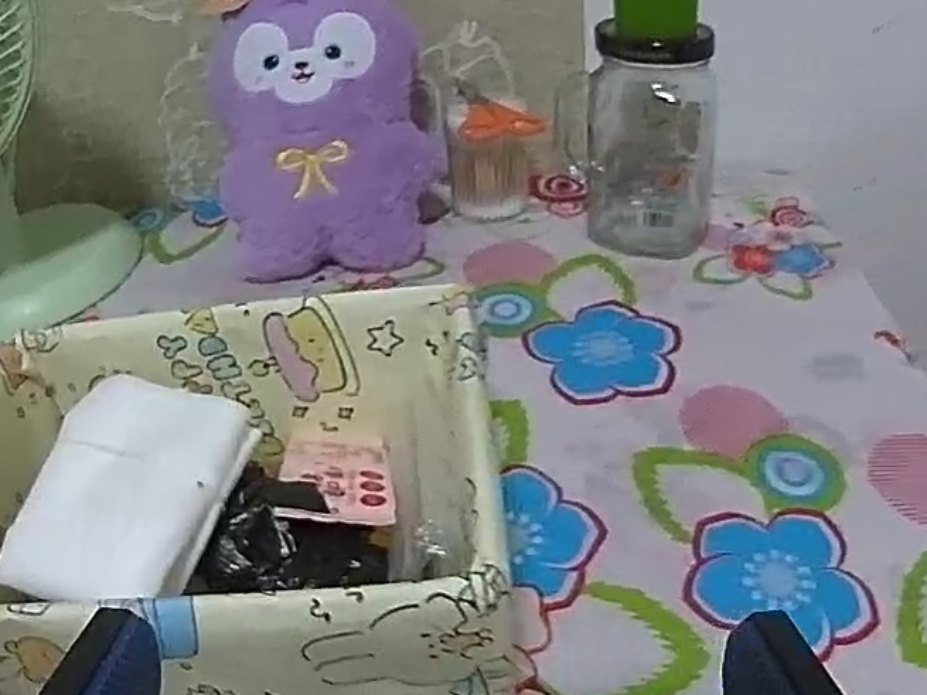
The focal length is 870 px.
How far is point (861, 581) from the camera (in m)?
0.320
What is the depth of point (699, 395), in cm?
42.0
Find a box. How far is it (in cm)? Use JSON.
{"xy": [363, 677], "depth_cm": 23.5}
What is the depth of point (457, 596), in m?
0.217
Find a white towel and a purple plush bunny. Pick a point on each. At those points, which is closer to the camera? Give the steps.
White towel: pixel (128, 498), depth ≈ 26.7 cm
Purple plush bunny: pixel (331, 160), depth ≈ 50.9 cm
Compare the depths: 26.7 < 50.9
Closer: white towel
